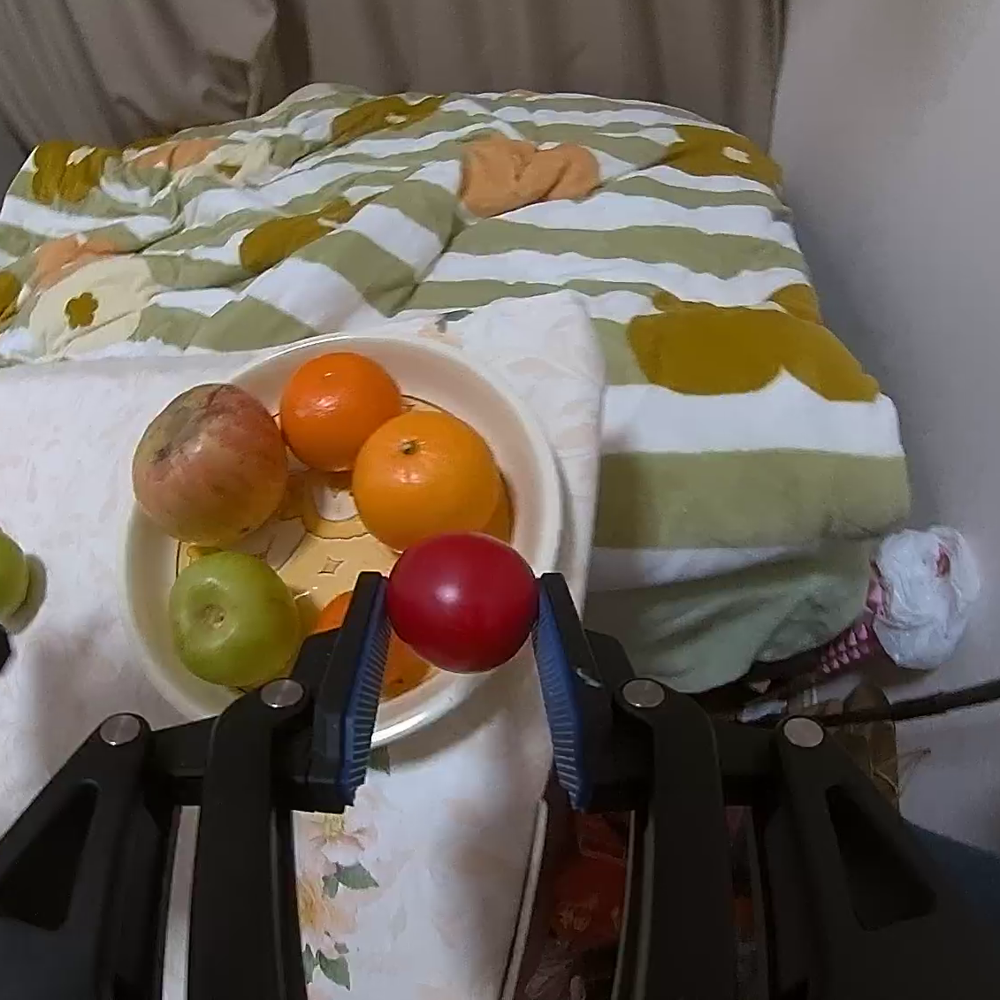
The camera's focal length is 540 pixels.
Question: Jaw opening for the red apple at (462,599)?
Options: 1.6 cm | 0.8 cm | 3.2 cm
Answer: 3.2 cm

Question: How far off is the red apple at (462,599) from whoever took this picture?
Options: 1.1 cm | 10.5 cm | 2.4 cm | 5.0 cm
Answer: 10.5 cm

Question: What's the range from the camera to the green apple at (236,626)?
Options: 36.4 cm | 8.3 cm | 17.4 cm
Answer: 17.4 cm

